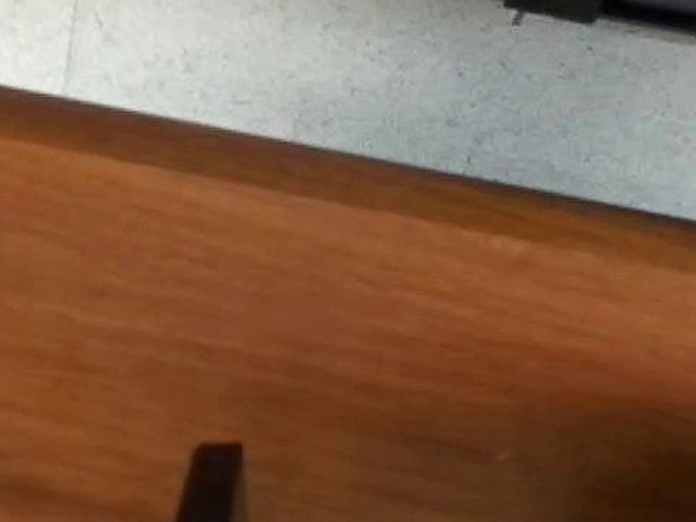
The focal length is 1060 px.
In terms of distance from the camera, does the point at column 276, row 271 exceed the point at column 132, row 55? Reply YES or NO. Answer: NO.
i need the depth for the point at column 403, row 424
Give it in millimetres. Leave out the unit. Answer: 174
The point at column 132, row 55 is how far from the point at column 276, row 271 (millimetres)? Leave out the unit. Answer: 801
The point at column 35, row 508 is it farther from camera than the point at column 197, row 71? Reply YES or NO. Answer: NO.
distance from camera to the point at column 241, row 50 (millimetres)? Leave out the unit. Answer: 922
